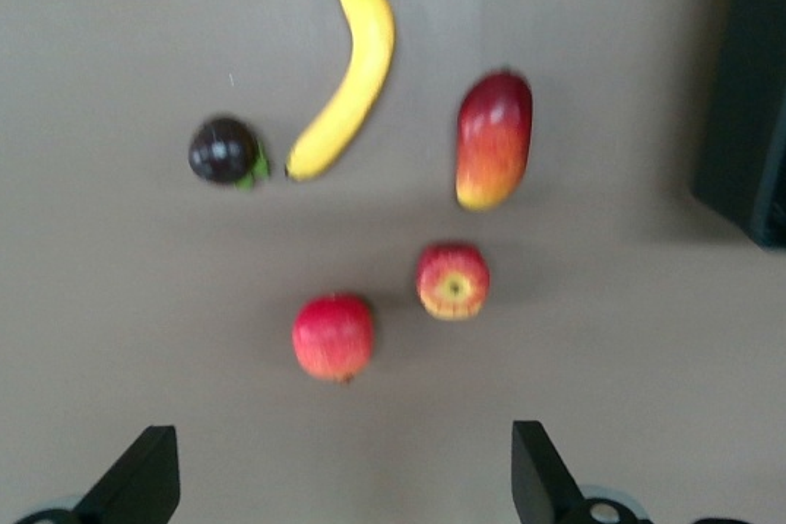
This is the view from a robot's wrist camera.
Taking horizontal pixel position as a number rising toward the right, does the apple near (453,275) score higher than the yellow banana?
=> yes
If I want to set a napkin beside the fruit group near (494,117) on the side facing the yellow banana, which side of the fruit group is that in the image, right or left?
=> left
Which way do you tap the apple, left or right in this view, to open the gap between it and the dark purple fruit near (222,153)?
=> right
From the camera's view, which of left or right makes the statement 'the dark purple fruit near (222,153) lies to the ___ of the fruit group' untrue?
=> right
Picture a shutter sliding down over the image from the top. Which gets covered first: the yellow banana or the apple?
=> the yellow banana
